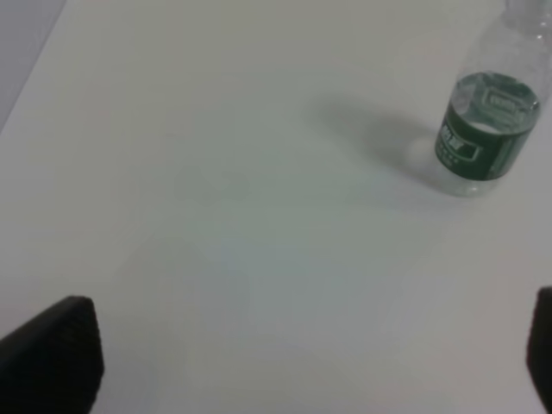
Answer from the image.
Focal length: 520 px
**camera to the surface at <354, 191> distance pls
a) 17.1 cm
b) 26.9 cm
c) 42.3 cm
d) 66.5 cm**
c

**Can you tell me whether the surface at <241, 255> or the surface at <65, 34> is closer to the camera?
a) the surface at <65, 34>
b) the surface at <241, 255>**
b

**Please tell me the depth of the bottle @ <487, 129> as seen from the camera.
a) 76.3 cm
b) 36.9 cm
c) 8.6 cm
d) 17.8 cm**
b

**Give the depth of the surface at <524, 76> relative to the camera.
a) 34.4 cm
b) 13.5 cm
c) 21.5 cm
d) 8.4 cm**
a

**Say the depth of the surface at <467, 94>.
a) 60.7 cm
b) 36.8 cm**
b

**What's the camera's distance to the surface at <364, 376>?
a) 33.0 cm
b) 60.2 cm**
a

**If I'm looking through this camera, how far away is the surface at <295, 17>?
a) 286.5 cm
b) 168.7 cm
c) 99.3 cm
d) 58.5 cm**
d

